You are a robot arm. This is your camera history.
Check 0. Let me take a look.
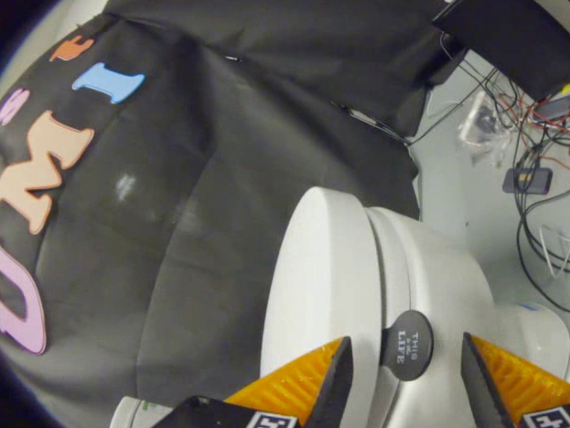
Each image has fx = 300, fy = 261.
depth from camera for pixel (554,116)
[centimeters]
37.9
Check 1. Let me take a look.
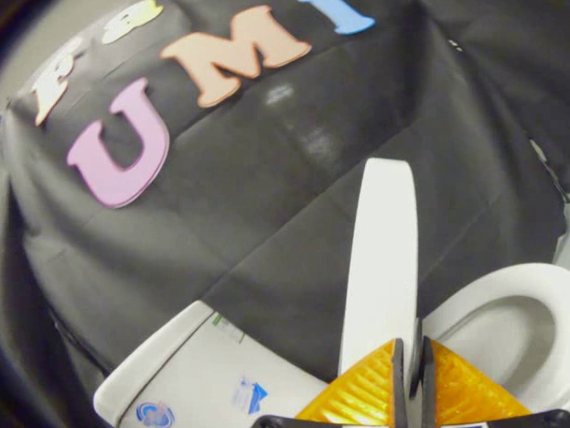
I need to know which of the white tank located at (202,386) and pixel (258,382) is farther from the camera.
pixel (258,382)
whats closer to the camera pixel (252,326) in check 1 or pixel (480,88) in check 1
pixel (252,326) in check 1
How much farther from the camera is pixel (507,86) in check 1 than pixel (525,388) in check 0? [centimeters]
70.1
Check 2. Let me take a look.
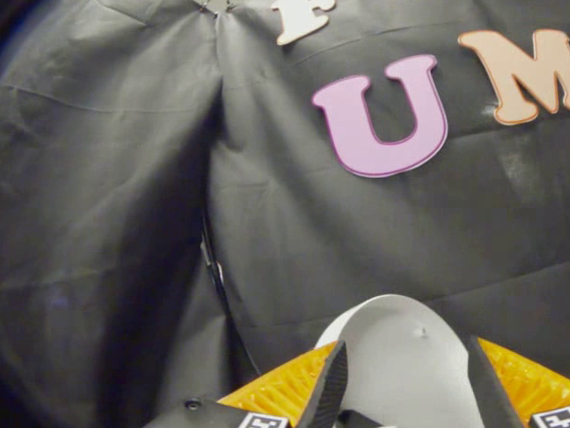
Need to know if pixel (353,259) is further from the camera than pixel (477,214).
Yep.
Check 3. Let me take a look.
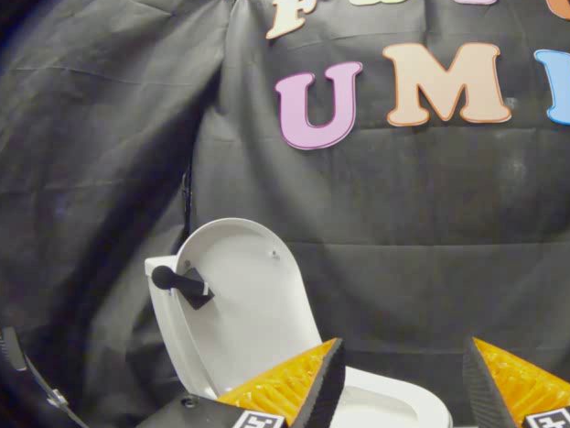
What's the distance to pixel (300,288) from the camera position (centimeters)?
72.2
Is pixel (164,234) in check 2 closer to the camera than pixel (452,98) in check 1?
Yep.
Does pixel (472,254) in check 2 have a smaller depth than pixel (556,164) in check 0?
Nope.
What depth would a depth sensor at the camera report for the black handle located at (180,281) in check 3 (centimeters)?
52.5
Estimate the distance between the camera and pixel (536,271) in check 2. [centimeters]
43.4
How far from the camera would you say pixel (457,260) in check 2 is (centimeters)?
51.3
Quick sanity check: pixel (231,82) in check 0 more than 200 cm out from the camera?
Nope.
